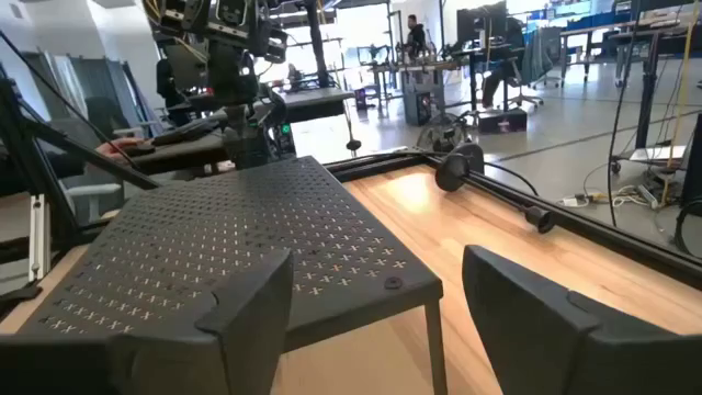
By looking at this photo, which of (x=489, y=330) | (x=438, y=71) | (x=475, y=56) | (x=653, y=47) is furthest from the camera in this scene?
(x=438, y=71)

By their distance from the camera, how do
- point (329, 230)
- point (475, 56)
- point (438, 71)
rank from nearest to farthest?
1. point (329, 230)
2. point (475, 56)
3. point (438, 71)

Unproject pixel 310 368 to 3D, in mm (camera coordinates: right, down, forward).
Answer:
(-32, 146, 308)

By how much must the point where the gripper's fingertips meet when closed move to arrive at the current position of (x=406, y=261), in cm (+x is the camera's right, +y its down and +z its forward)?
(2.1, 1.5, 8.3)

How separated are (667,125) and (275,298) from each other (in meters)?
4.154

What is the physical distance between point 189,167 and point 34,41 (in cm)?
504.4

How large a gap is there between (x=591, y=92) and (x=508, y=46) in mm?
1767

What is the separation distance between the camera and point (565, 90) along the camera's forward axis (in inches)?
202.47

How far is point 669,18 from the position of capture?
6.877 feet

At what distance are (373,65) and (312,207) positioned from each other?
4.937m

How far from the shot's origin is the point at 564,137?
3.548 meters

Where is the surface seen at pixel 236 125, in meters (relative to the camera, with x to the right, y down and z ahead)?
(-0.211, -0.140, 0.671)

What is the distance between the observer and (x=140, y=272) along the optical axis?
22.9cm

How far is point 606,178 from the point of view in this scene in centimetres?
254.8

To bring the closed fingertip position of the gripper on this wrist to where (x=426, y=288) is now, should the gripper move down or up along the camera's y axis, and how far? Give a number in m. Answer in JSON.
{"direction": "down", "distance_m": 0.024}

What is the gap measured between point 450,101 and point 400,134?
2.744 ft

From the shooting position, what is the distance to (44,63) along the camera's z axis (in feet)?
13.855

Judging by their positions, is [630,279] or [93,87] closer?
[630,279]

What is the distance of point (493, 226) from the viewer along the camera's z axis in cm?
49.2

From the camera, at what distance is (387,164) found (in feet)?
2.598

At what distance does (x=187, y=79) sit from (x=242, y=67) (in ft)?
11.177

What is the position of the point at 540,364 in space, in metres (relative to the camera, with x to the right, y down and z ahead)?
(0.039, 0.033, 0.071)

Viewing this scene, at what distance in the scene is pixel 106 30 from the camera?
15.171 feet

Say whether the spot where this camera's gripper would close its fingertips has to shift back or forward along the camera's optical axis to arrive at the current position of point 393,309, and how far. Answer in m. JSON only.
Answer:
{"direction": "forward", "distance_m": 0.061}

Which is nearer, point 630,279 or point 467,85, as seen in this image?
point 630,279

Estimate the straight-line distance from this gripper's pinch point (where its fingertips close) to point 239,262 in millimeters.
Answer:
140

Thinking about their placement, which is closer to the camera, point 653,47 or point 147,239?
point 147,239
